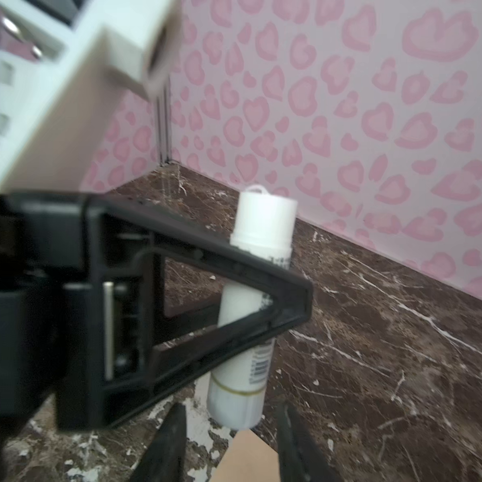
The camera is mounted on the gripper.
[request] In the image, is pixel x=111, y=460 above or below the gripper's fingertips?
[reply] Pixel x=111, y=460 appears below the gripper's fingertips in the image.
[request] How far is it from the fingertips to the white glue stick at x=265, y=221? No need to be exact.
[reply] The gap from the gripper tips to the white glue stick at x=265, y=221 is around 60 millimetres.
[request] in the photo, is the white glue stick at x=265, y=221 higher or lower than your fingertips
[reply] In the photo, the white glue stick at x=265, y=221 appears higher than the fingertips.
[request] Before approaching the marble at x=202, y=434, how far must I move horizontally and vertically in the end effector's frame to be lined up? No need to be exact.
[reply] Aligning the claw with the marble at x=202, y=434 in the gripper's own frame takes 31 millimetres left and 243 millimetres down.
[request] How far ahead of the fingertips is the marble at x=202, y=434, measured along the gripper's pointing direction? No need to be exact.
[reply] The fingertips would draw even with the marble at x=202, y=434 after a forward move of 126 millimetres.
